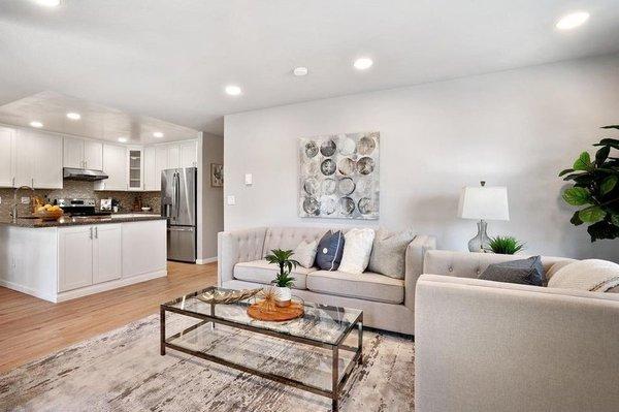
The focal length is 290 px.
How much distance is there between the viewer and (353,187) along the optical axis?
3.39 metres

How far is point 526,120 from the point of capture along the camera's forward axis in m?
2.72

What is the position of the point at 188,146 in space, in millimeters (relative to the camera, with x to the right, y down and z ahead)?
(-2439, -1204, 5875)

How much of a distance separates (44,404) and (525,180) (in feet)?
12.7

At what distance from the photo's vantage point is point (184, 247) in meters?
5.52

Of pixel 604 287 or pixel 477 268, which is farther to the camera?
pixel 477 268

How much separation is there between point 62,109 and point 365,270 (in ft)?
14.6

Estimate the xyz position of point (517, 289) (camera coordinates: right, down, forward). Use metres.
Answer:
(0.84, 0.34, 1.18)

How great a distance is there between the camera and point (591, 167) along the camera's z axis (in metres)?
2.13

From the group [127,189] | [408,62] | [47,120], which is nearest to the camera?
[408,62]

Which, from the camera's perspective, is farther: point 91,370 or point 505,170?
point 505,170

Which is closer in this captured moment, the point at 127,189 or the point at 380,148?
the point at 380,148

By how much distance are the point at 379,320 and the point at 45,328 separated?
292cm

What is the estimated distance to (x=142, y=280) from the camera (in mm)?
4156

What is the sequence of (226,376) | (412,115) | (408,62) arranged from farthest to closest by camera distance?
1. (412,115)
2. (408,62)
3. (226,376)

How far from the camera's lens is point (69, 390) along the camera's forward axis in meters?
1.72

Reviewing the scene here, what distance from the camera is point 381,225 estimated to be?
3295 millimetres

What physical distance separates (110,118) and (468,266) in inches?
196

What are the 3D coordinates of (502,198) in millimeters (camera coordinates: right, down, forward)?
(1579, -59, 2383)

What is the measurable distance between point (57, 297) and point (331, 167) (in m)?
3.41

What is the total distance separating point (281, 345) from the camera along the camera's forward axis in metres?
2.28

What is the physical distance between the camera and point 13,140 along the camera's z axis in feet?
15.5

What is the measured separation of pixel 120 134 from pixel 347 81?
461 cm
